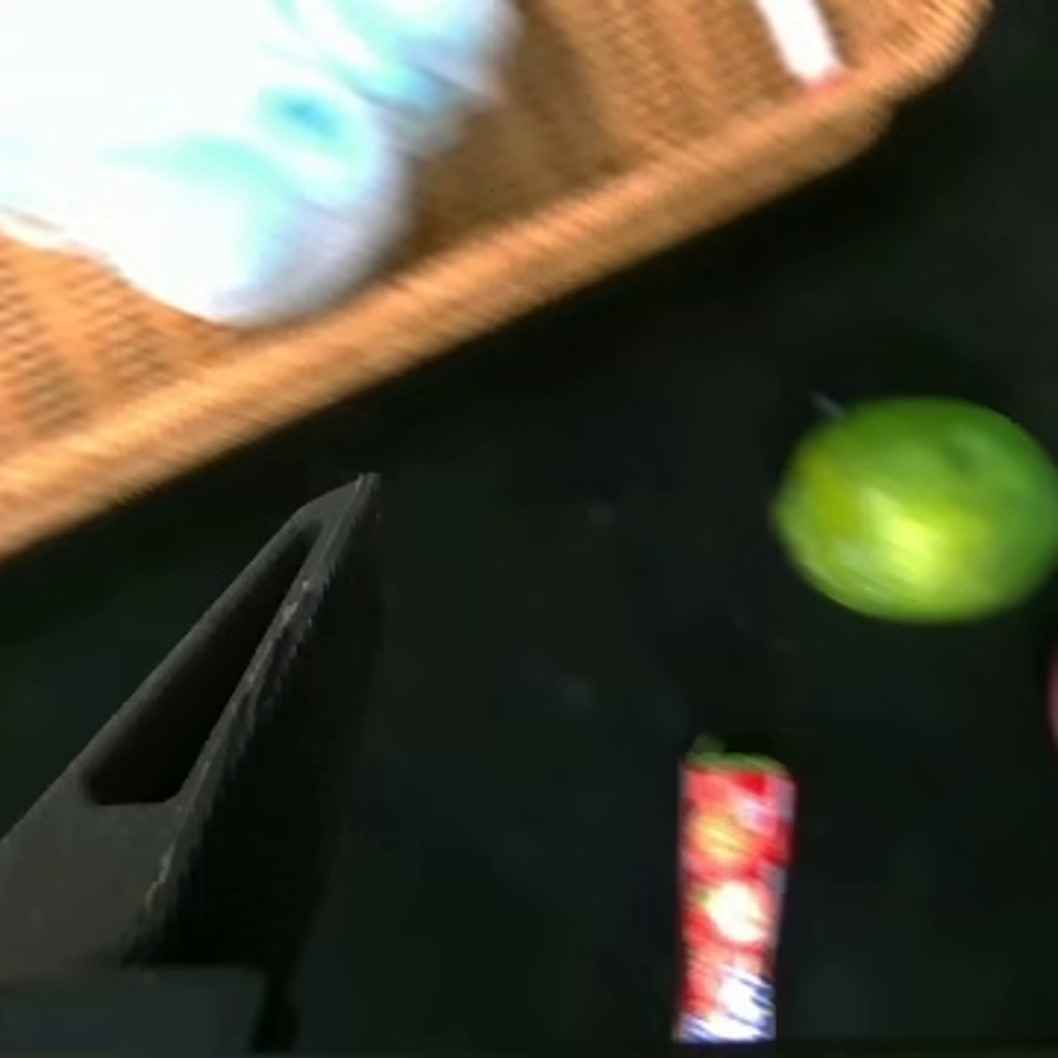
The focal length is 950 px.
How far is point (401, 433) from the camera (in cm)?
29.5
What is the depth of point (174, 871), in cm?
6.8
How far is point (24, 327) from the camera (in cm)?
27.4
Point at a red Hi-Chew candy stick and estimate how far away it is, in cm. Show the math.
Pixel: (736, 789)
Opposite edges: (683, 897), (780, 899)
Apparent size = √((780 - 683)² + (899 - 897)²) = 97 px
Actual size ≈ 3.1 cm
Distance = focal length × actual size / apparent size = 950 × 3.1 / 97 = 30.4 cm
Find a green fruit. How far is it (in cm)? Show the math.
Pixel: (921, 509)
Opposite edges: (924, 401), (924, 621)
Apparent size = 621 - 401 = 220 px
Actual size ≈ 6.1 cm
Distance = focal length × actual size / apparent size = 950 × 6.1 / 220 = 26.3 cm
